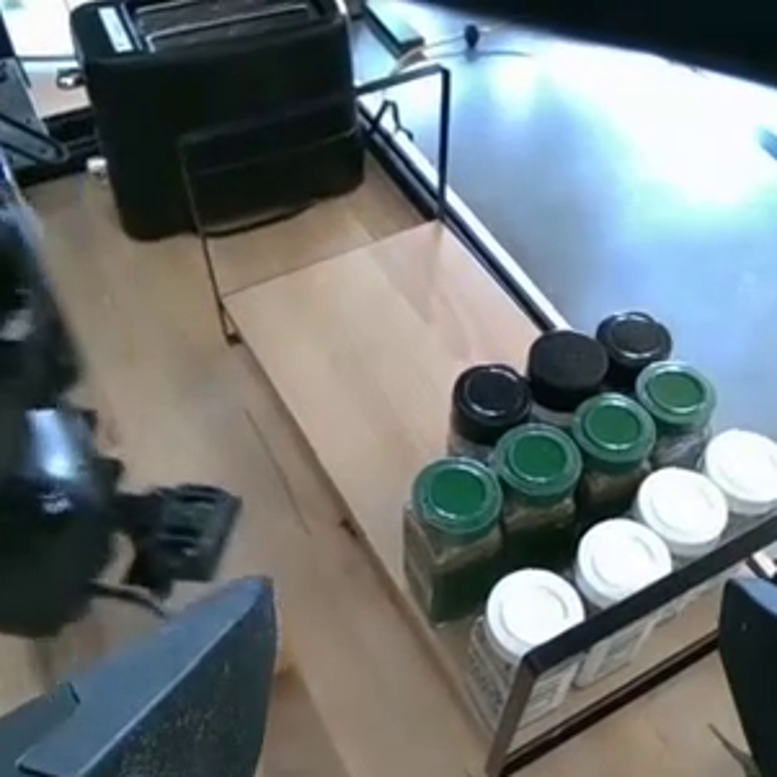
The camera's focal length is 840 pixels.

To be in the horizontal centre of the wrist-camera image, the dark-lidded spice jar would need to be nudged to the left.
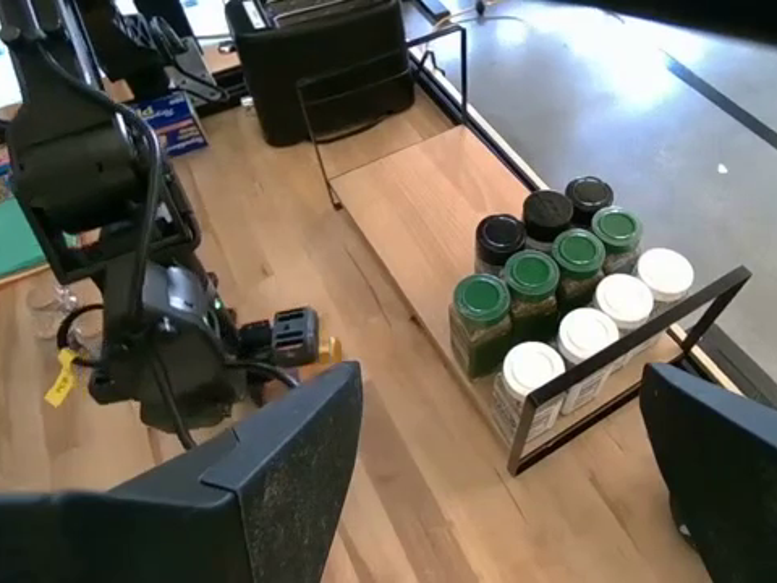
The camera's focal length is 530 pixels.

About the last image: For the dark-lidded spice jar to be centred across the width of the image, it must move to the left.
